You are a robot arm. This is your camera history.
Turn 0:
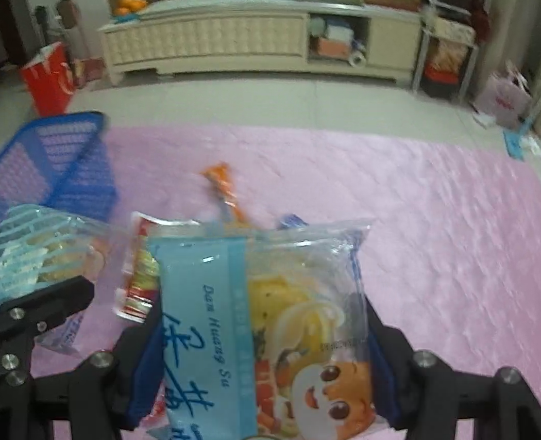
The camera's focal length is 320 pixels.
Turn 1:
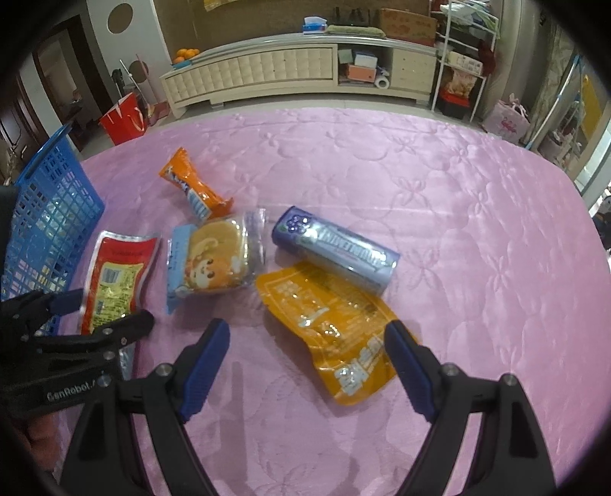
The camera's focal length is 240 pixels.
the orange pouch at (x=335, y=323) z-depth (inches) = 4.8
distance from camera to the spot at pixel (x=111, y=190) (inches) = 8.9
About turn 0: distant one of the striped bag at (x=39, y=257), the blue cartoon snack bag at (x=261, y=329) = striped bag
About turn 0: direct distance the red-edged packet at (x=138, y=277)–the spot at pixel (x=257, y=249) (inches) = 10.9
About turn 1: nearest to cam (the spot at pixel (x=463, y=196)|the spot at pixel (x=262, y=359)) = spot at pixel (x=262, y=359)
